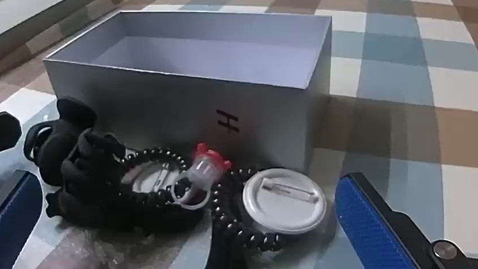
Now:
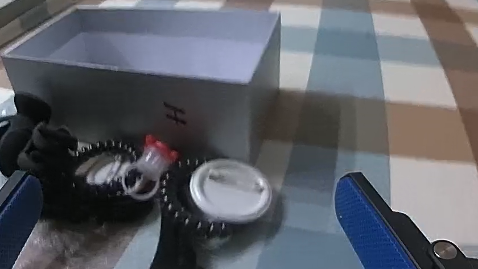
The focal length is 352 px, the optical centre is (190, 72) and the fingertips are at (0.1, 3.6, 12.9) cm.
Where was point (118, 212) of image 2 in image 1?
[166, 222]
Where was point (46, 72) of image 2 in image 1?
[91, 77]
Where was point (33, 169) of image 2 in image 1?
[76, 176]
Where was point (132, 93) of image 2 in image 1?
[181, 99]
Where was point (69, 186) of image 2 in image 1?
[115, 195]
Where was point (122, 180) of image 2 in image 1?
[171, 190]
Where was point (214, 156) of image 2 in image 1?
[267, 165]
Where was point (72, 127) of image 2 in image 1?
[119, 134]
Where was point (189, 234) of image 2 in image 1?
[242, 246]
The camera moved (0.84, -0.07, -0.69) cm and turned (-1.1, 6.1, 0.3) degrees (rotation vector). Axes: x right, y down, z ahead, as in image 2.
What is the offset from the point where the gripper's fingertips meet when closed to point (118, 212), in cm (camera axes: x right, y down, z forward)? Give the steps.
Match in image 1: (166, 222)
Lens distortion: too large to triangulate
Depth by eye ≈ 17.6 cm
Right of the camera ≈ -3.9 cm
Down from the camera ≈ 7.5 cm
From the fingertips = (right, down, depth) − fingertips = (-3.9, 7.5, 17.6) − (0.1, 3.6, 12.9) = (-4.0, 3.9, 4.7) cm
Would closing now pinch that exact spot? no
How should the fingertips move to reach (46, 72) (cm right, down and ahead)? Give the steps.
Match in image 1: (91, 77)
Lens distortion: small
Without the rotation = (91, 77) rotated by (1.1, -6.1, -0.3) degrees = (49, 71)
Shift in x = 49 − 46 = 3 px, too small to triangulate
Depth by eye ≈ 21.2 cm
Right of the camera ≈ -9.2 cm
Down from the camera ≈ 0.0 cm
From the fingertips = (right, down, depth) − fingertips = (-9.2, 0.0, 21.2) − (0.1, 3.6, 12.9) = (-9.3, -3.6, 8.3) cm
Would closing now pinch that exact spot? no
